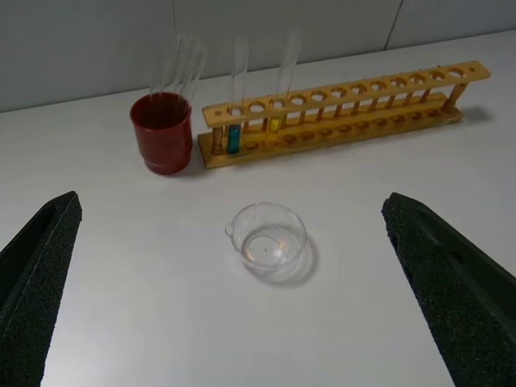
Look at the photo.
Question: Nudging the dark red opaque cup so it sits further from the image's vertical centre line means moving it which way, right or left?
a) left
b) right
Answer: a) left

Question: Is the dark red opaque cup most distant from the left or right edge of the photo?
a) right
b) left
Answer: a) right

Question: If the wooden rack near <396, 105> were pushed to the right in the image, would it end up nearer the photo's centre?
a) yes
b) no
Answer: b) no

